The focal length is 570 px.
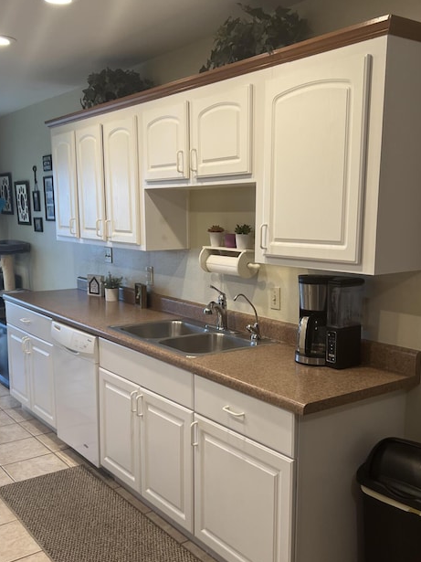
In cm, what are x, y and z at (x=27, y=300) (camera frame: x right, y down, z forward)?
(-130, 14, 403)

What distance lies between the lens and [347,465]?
212 cm

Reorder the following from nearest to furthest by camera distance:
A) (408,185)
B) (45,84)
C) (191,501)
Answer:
(408,185)
(191,501)
(45,84)

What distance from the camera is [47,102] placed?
4.95 metres

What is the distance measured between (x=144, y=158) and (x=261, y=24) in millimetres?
984

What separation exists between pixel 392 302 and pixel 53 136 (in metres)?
2.79

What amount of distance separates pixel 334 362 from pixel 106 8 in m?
1.89

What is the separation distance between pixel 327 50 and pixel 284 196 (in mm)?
542

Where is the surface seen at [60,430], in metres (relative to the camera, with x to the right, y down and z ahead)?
(-0.96, 0.96, 3.60)

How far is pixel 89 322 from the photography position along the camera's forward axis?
3280 millimetres

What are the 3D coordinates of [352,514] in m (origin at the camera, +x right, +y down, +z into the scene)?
(0.54, 0.90, 2.17)

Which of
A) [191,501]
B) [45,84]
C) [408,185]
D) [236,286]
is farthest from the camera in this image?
[45,84]

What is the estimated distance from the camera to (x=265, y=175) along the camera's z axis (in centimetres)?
240

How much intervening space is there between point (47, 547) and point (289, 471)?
1324 millimetres

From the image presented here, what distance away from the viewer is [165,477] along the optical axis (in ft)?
8.63

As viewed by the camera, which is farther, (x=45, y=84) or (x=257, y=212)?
(x=45, y=84)

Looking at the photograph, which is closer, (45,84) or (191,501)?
(191,501)

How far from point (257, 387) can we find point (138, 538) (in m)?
1.13

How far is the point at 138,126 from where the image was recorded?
3.21 m

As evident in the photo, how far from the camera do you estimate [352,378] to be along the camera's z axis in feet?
7.21

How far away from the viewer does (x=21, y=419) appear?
4189 mm

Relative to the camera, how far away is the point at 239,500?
2.21 meters

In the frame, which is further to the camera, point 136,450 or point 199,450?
point 136,450
